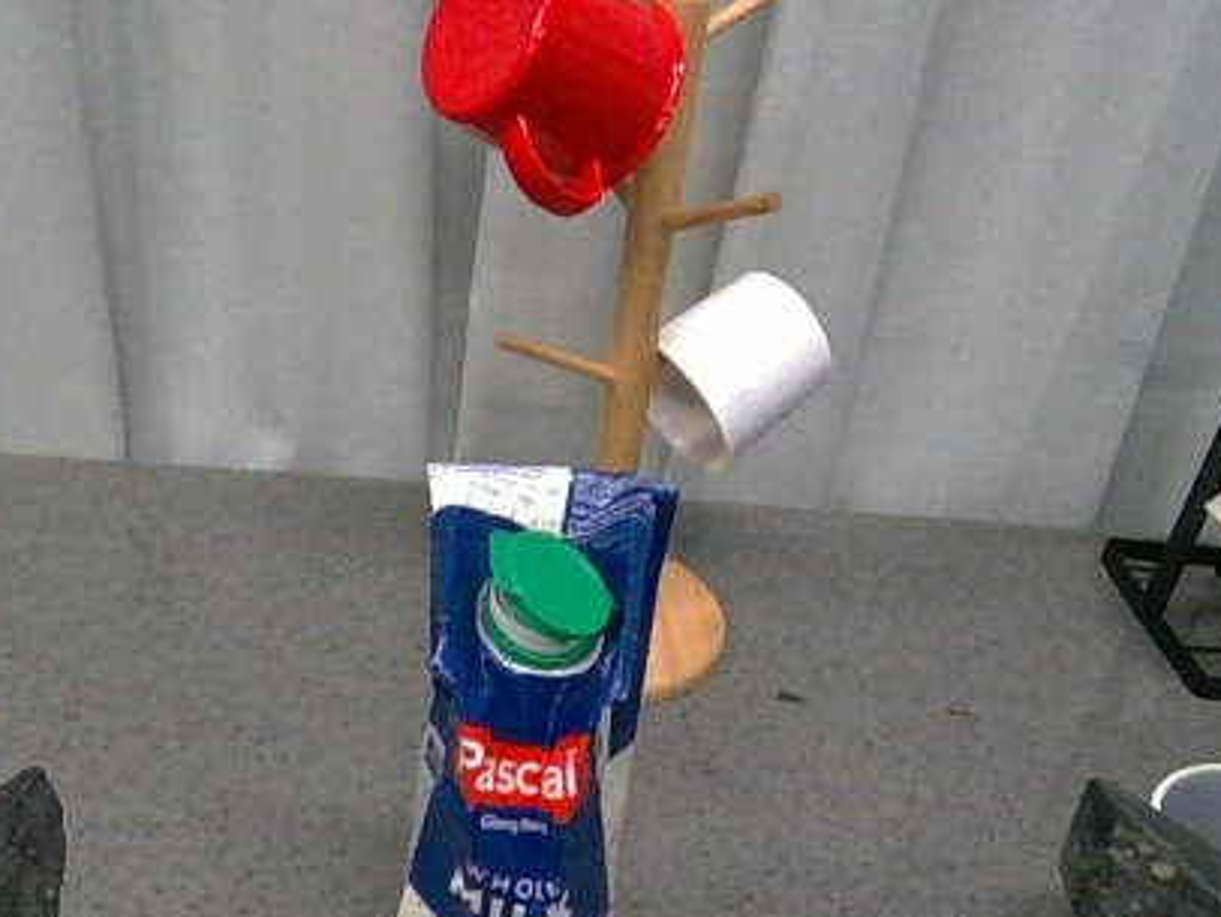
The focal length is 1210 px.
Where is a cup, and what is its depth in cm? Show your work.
Pixel: (741, 353)
Opposite edges: (659, 431), (805, 301)
Apparent size = √((805 − 659)² + (431 − 301)²) = 195 px
Real size ≈ 9.1 cm
Distance = focal length × real size ÷ apparent size = 1210 × 9.1 ÷ 195 = 56.5 cm
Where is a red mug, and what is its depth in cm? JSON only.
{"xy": [554, 64], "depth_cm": 39.9}
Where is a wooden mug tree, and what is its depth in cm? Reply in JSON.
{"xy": [690, 635], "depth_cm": 58.2}
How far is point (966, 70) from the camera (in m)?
0.583
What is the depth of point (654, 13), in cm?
42.4
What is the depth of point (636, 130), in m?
0.428
